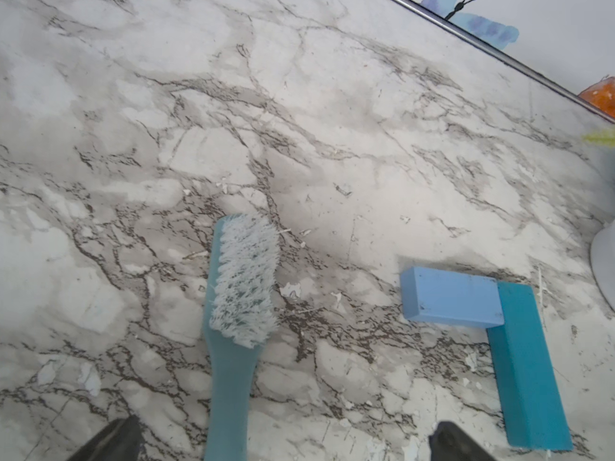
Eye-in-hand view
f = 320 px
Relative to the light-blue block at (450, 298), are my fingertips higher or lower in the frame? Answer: The fingertips are lower in the frame.
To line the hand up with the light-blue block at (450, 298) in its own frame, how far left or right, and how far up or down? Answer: The gripper should go 10.3 cm right and 2.2 cm down.
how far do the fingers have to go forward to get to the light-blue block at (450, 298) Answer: Close to 9.9 cm.
